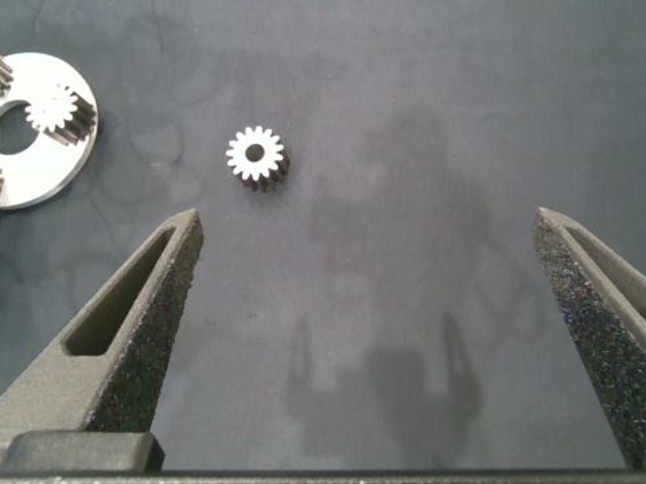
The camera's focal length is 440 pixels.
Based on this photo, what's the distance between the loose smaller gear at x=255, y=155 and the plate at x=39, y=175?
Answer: 17.8 cm
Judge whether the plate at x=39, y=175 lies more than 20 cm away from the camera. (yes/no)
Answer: yes
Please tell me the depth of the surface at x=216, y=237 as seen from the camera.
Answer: 33.4 cm
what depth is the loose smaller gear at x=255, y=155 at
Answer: 32.8 cm
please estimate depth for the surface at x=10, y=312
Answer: 33.8 cm
